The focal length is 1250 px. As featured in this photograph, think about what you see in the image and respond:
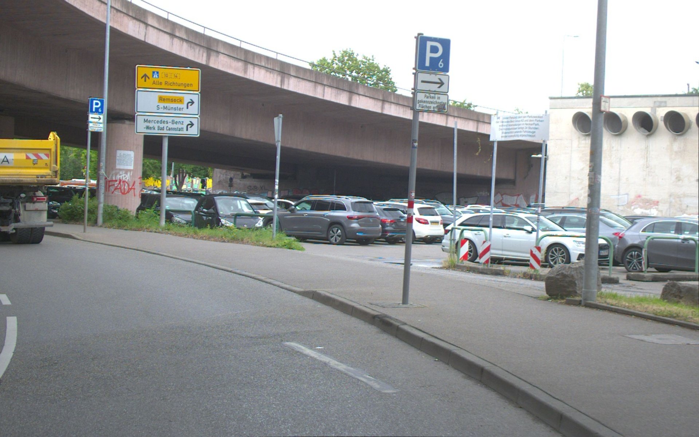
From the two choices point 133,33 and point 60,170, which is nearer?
point 60,170

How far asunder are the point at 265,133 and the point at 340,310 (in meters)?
48.5

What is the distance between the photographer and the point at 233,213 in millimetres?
38189

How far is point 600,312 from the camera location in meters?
15.4

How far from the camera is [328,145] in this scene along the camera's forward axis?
6820 cm

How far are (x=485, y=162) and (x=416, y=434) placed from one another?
72310mm

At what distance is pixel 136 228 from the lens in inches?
1510

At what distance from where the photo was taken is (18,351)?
1222 centimetres

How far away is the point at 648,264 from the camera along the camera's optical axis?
31.1 meters

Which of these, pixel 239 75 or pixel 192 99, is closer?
pixel 192 99

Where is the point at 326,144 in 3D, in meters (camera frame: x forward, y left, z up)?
(68.03, 1.16, 3.80)

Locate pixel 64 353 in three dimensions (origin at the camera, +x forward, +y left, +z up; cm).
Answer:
(1193, 270, -133)

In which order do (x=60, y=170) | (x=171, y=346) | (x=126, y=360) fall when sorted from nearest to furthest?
(x=126, y=360) → (x=171, y=346) → (x=60, y=170)

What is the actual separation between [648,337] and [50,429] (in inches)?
258

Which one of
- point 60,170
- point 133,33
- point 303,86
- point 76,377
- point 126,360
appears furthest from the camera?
point 303,86

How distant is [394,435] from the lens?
7.97 m

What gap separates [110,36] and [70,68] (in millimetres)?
3213

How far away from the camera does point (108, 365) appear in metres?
11.1

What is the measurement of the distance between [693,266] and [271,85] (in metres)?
30.5

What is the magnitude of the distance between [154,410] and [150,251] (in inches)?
760

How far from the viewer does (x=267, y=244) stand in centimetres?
2961

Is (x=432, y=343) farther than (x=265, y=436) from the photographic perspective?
Yes

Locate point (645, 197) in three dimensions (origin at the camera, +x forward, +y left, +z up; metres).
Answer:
(56.94, -13.60, 0.74)
